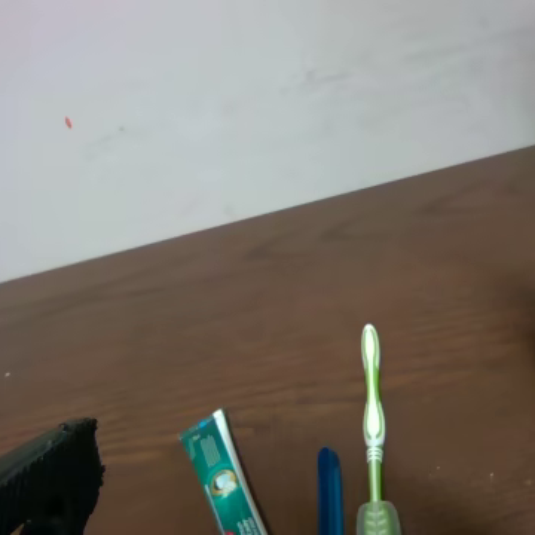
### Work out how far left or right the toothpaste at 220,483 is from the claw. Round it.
6 cm left

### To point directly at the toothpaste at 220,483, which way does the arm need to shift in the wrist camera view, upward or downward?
down

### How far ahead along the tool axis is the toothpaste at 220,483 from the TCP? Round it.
12 cm

